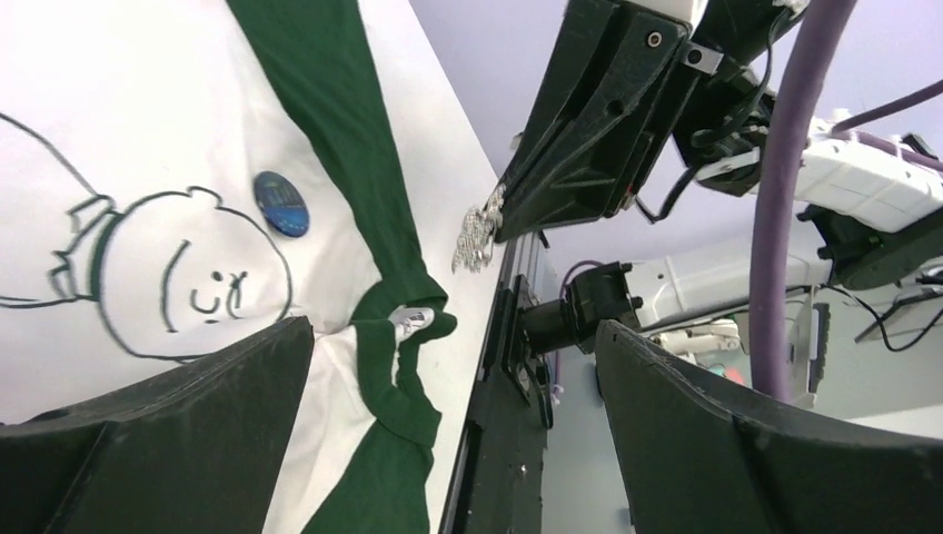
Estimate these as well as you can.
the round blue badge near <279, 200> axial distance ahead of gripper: 13.5cm
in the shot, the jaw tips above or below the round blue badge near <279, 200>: below
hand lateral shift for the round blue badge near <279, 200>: left: 11.1cm
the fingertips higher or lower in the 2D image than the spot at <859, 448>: higher
